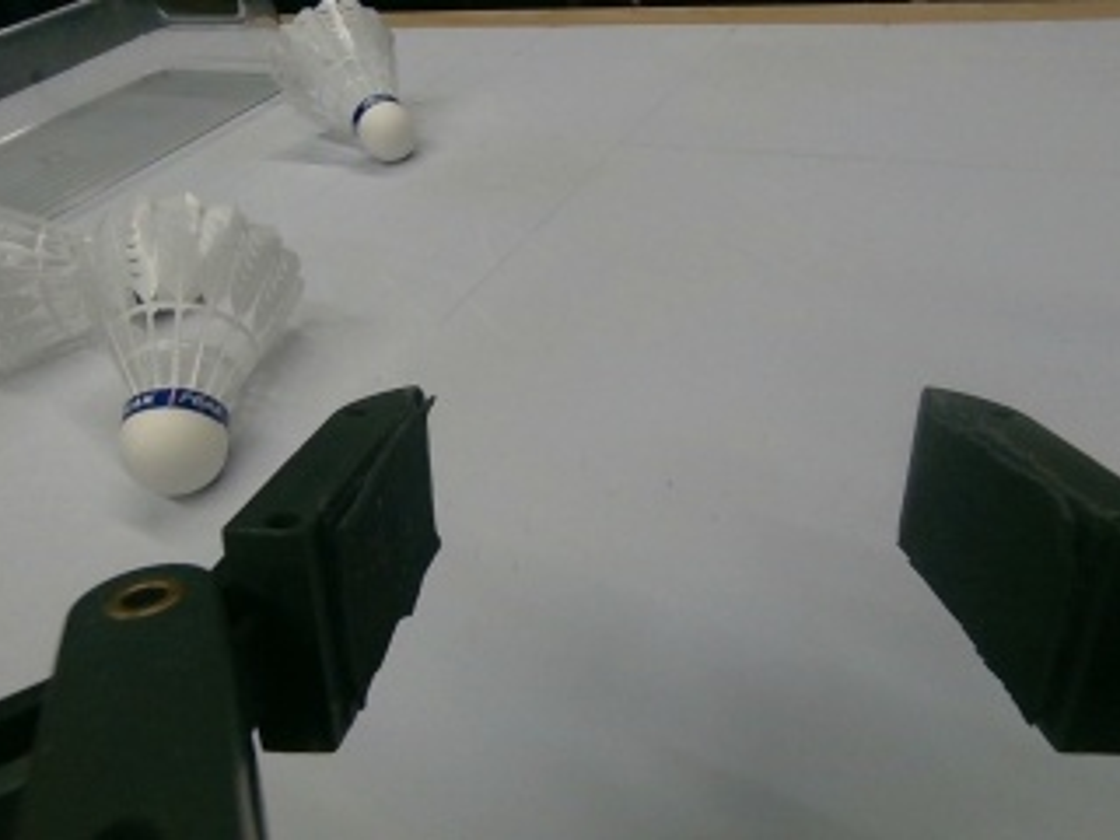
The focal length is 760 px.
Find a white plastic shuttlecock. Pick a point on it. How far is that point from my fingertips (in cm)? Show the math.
Where the fingertips would meet: at (667, 478), depth ≈ 11.2 cm
White plastic shuttlecock: at (194, 337), depth ≈ 20.4 cm
Forward = object depth - fingertip depth = 20.4 - 11.2 = 9.2 cm
Right of the fingertips ≈ -12.0 cm
Down from the fingertips ≈ -3.1 cm
Total distance = √(forward² + right² + down²) = √(9.2² + (-12.0)² + (-3.1)²) = 15.4 cm
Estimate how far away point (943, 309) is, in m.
0.22
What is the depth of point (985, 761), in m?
0.13
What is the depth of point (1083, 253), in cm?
22.8
